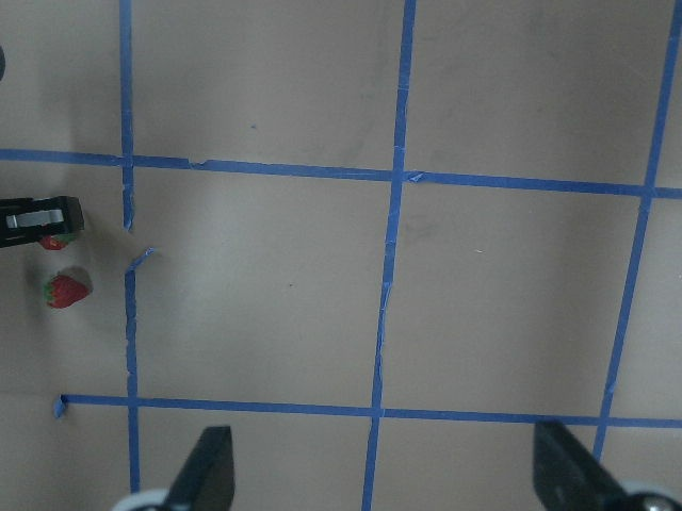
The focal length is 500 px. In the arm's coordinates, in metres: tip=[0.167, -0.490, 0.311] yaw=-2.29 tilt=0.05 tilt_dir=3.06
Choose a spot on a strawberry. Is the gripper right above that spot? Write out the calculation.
Strawberry: pixel (65, 292)
Where the gripper would land: (348, 270)
Gap right in the picture ≈ -0.252 m
Gap up in the picture ≈ -0.010 m
Picture right, in the arm's axes = (cos(yaw), sin(yaw)) = (cos(-2.29), sin(-2.29)) = (-0.659, -0.752)
Picture up, in the arm's axes = (-sin(yaw), cos(yaw)) = (0.752, -0.659)
Move = gap right × picture right + gap up × picture up = -0.252 × (-0.659, -0.752) + (-0.010) × (0.752, -0.659) = (0.159, 0.196) m
Goal = tip + move = (0.167, -0.490) + (0.159, 0.196) = (0.326, -0.294) m
Distance to move = √(0.159² + 0.196²) = 0.252 m
Lined up (within 0.02 m)? 0.252 ≥ 0.02, so no
